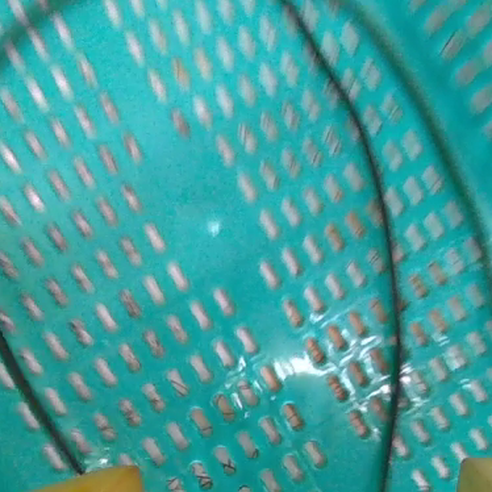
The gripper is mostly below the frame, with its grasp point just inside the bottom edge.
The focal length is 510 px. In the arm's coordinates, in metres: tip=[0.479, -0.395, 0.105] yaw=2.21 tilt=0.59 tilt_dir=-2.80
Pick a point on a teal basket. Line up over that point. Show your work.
Teal basket: at (150, 187)
Where the gripper would land: (252, 429)
Gap right in the image ≈ -0.035 m
Gap up in the image ≈ 0.082 m
Image right, in the arm's axes = (cos(yaw), sin(yaw)) = (cos(2.21), sin(2.21)) = (-0.597, 0.803)
Image up, in the arm's axes = (-sin(yaw), cos(yaw)) = (-0.803, -0.597)
Move = gap right * image right + gap up * image up = -0.035 * (-0.597, 0.803) + 0.082 * (-0.803, -0.597) = (-0.045, -0.077) m
New position = tip + move = (0.479, -0.395) + (-0.045, -0.077) = (0.434, -0.472) m
Distance to move = sqrt((-0.045)^2 + (-0.077)^2) = 0.089 m
Lined up to begin with (within 0.02 m)? 0.089 >= 0.02, so no
